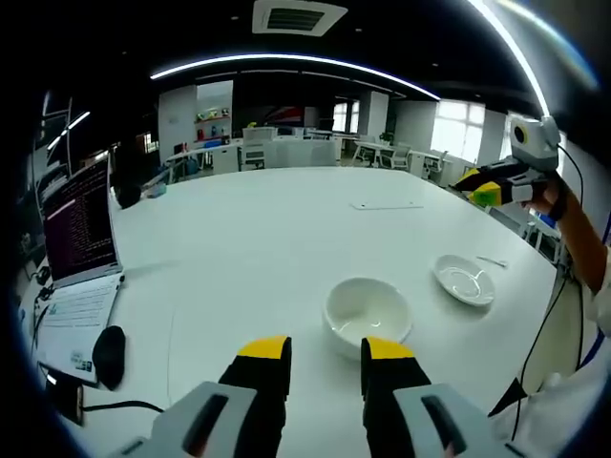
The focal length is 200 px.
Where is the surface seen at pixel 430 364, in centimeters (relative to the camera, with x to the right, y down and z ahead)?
(14.1, 15.0, 20.0)

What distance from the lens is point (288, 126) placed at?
4835mm

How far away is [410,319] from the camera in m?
0.196

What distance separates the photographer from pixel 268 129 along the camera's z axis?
2.491 metres

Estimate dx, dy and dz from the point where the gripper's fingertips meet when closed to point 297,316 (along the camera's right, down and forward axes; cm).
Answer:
(-2.9, 4.4, 13.9)

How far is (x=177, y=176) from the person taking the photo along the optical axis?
3.057m

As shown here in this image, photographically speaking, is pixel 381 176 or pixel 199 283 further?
pixel 381 176

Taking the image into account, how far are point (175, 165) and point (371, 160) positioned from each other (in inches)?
158.49

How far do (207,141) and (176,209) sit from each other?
3.441 meters

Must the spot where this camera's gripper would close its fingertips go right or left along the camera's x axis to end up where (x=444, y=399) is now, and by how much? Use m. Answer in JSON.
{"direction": "right", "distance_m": 0.046}

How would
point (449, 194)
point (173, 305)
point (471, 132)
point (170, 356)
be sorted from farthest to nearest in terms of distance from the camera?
point (471, 132) → point (449, 194) → point (173, 305) → point (170, 356)

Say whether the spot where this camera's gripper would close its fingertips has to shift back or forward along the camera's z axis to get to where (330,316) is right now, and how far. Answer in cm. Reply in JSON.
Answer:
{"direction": "forward", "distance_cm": 10.4}

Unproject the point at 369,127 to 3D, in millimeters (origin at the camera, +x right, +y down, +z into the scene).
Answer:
(1530, -3733, 5350)

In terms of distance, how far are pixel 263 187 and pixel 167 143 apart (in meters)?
5.101

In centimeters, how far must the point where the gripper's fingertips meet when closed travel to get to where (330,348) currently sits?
12.6

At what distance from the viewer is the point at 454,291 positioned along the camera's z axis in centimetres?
30.2

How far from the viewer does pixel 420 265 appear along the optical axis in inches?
14.71

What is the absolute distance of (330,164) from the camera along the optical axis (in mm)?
1178

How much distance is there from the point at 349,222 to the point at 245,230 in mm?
257

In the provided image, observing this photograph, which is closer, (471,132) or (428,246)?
(428,246)

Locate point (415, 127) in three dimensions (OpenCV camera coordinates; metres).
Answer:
(2.899, -3.661, 4.864)

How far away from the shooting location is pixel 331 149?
1154 millimetres

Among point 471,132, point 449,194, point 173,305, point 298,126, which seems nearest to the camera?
point 173,305

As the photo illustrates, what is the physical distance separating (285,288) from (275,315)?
0.054m

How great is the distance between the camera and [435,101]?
3.891 m

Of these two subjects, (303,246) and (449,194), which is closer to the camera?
(303,246)

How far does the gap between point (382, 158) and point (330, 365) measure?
14.193 ft
